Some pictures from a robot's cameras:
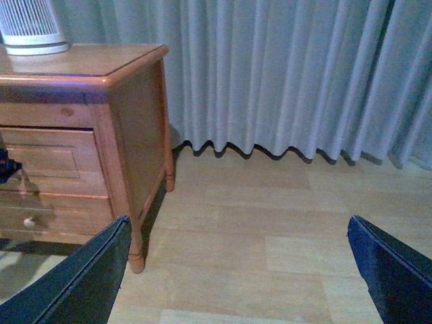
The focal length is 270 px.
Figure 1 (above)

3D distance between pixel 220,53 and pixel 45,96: 64 cm
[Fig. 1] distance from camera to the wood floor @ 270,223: 87 cm
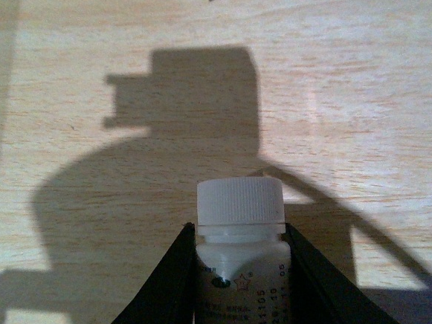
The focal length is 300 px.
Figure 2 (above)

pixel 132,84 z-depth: 13 cm
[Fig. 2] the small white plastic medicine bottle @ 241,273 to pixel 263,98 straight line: 7 cm
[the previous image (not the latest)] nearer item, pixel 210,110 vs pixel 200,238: pixel 200,238
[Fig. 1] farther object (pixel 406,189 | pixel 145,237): pixel 406,189
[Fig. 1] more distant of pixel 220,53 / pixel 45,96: pixel 220,53
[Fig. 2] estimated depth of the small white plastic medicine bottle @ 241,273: 8 cm
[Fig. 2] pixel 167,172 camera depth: 12 cm
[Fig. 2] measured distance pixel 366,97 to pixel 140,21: 10 cm
